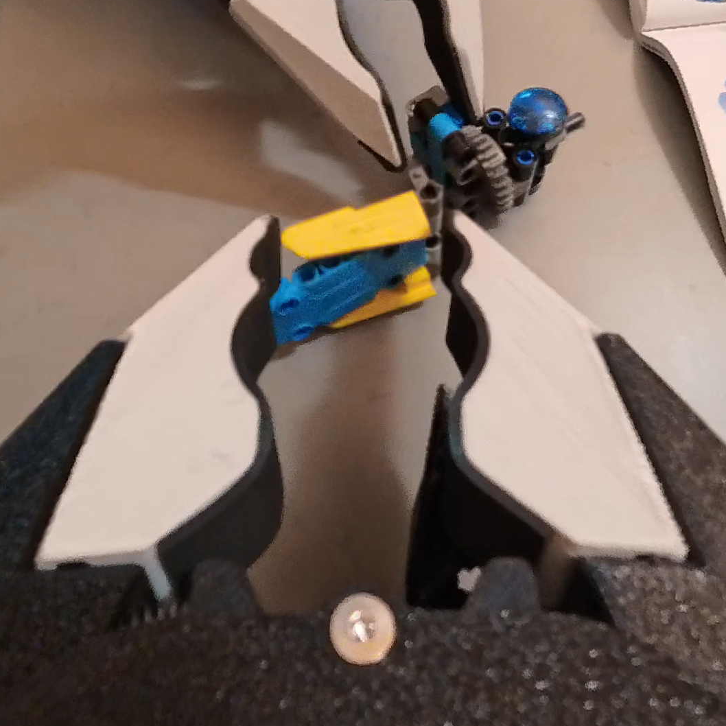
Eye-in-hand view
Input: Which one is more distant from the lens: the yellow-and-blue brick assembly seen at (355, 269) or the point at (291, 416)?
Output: I'd go with the point at (291, 416).
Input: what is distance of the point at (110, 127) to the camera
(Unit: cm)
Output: Its depth is about 20.1 cm.
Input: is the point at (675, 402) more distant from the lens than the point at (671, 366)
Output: No.
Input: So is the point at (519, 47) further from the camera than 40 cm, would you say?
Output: No.
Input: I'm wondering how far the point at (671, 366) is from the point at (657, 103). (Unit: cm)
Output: About 10.1 cm, straight-line.
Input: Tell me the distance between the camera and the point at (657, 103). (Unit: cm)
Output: Somewhere near 19.3 cm.
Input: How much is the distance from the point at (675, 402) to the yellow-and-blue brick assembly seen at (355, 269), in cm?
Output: Roughly 8.9 cm in a straight line.
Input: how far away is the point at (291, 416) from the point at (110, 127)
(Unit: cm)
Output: Roughly 13.3 cm in a straight line.
